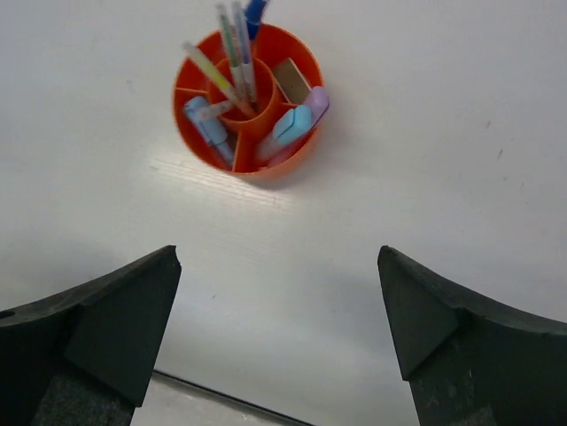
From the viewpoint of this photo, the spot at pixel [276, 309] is 0.42 m away.
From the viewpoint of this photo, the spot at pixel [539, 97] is 0.40 m away.
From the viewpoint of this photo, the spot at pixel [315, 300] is 0.42 m away.
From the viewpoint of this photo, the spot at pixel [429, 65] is 0.41 m away.
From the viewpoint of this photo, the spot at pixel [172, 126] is 0.44 m away.
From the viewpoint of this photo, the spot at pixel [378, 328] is 0.41 m away.
